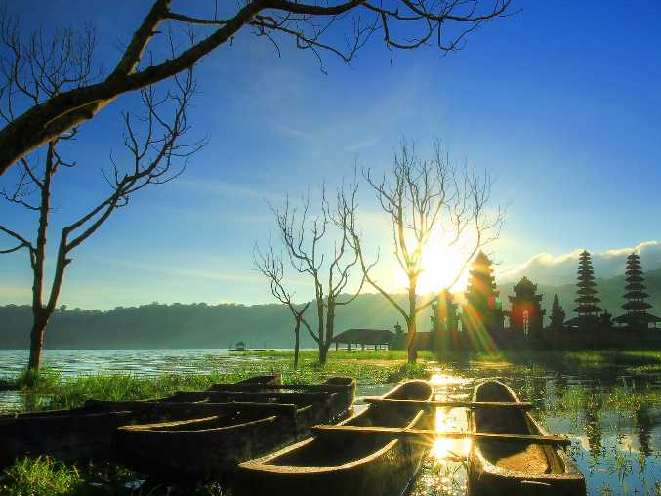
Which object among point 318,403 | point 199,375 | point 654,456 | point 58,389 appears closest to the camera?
point 654,456

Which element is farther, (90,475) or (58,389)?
(58,389)

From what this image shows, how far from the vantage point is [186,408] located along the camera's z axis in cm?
728

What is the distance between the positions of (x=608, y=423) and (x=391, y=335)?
54576 millimetres

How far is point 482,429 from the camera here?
7375 millimetres

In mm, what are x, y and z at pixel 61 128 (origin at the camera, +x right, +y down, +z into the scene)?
(-3617, -1628, 7563)

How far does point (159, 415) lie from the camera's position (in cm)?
725

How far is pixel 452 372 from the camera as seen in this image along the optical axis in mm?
21571

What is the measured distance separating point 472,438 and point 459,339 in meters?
38.1

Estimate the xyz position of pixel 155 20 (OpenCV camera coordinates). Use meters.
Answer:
(-2.61, -3.53, 8.34)

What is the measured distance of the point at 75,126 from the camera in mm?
7804

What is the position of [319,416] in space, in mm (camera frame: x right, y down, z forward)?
(-114, 2957, 8420)

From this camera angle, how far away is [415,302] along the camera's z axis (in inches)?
1061

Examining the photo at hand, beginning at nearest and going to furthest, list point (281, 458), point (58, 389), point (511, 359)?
1. point (281, 458)
2. point (58, 389)
3. point (511, 359)

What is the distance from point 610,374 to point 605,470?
14650 mm

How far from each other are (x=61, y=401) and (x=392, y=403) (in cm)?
818

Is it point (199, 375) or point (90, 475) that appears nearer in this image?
point (90, 475)

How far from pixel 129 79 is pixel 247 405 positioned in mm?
4871

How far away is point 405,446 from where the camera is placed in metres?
5.36

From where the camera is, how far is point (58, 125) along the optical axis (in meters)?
7.52

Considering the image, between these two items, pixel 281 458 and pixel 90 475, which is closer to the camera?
pixel 281 458

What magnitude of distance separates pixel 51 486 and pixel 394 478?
3683 mm

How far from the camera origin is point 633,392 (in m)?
12.2
